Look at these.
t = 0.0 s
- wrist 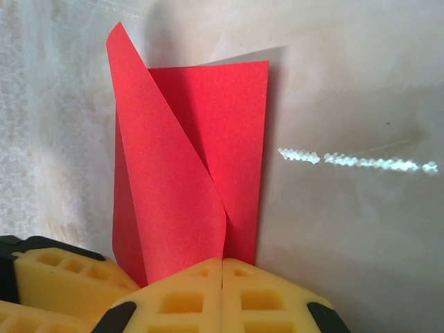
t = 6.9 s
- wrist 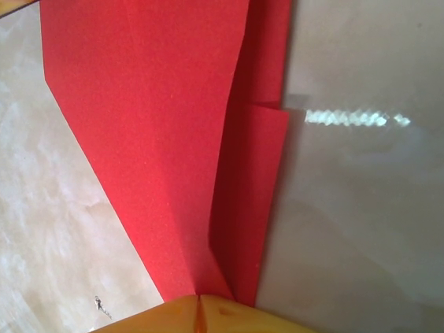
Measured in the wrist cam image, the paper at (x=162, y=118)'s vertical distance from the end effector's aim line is 5.4 cm up.
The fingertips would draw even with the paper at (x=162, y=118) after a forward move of 1.5 cm.
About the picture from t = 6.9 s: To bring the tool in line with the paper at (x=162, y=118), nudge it left.
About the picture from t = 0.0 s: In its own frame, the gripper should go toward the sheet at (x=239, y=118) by 0.5 cm right and 5.1 cm up.
